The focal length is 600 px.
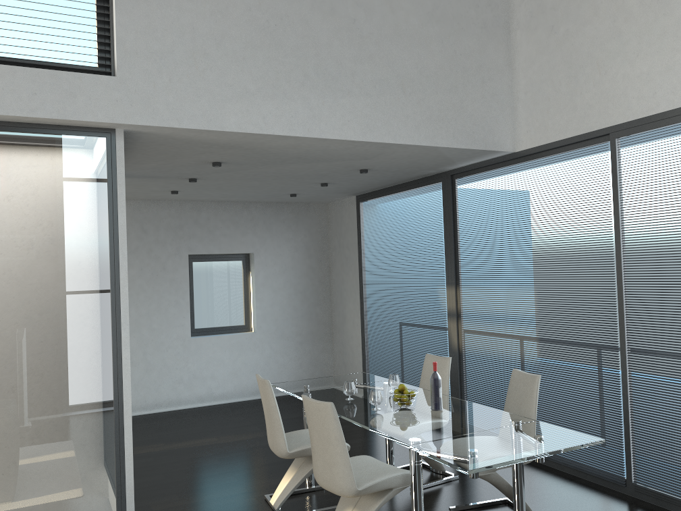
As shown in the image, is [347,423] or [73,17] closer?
[73,17]

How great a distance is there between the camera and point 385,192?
24.0ft

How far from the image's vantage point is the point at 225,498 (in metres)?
4.58

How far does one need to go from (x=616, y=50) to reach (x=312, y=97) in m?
2.24

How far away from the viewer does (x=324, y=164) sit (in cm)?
555

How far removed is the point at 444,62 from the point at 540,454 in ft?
10.7

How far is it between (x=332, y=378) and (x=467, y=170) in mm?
2411

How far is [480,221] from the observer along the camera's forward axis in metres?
5.75

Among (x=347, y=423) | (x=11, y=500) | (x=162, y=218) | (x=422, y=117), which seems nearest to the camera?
(x=11, y=500)

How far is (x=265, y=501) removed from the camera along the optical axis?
177 inches

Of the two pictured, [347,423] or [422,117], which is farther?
[347,423]

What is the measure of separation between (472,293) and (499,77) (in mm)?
2059

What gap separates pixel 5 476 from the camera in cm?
359

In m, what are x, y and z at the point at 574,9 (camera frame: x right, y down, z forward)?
(1.83, -1.92, 4.70)

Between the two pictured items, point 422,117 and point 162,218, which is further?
point 162,218

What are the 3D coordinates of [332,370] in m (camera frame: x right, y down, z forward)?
(-0.12, 1.68, 8.72)

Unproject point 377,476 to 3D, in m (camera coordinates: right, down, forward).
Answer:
(0.22, 1.31, 3.54)

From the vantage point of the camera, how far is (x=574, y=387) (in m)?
4.78

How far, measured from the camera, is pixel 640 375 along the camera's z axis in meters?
4.25

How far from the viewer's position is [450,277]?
20.3 feet

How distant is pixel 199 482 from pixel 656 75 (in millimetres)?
4636

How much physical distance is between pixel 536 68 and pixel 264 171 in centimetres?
264

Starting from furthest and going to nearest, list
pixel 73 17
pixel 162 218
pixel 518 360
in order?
1. pixel 162 218
2. pixel 518 360
3. pixel 73 17
